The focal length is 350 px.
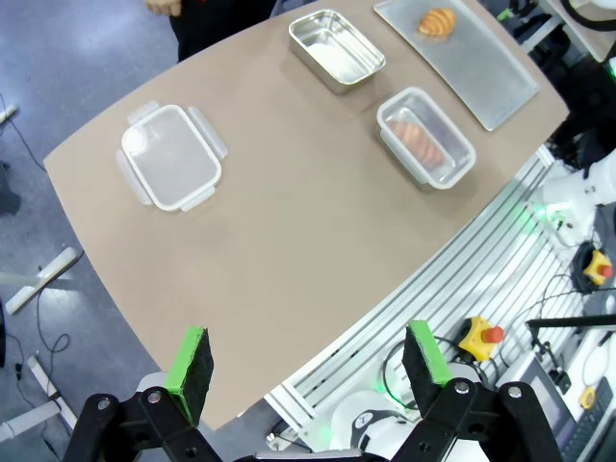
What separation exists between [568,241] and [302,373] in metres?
0.81

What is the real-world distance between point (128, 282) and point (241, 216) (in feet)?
0.73

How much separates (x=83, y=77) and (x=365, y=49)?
1613mm

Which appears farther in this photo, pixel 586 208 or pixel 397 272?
pixel 586 208

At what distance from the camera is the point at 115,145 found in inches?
22.10

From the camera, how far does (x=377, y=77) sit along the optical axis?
2.205ft

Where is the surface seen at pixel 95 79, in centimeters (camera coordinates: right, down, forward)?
(-111.0, -82.1, 146.1)

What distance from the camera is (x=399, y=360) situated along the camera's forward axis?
0.70 m

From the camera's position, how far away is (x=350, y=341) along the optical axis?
27.65 inches

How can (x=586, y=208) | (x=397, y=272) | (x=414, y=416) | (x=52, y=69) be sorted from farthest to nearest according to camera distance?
(x=52, y=69), (x=586, y=208), (x=414, y=416), (x=397, y=272)

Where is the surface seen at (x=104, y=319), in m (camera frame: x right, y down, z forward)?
(-0.872, 0.355, 1.295)

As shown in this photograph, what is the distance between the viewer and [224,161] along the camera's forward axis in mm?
587

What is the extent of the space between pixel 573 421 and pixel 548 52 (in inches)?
84.97

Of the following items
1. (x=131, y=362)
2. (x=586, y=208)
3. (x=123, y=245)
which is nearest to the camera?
(x=123, y=245)

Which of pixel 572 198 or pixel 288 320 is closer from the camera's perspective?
pixel 288 320

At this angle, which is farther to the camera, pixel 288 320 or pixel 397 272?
pixel 397 272

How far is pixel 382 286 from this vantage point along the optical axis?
23.19 inches

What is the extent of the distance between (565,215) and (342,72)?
710 millimetres

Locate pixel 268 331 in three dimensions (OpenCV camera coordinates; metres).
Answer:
(-0.064, 0.154, 0.547)

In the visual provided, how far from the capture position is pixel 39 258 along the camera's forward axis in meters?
1.28

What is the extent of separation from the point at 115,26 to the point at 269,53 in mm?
1594

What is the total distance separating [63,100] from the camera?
1414 mm

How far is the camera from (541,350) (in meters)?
0.74
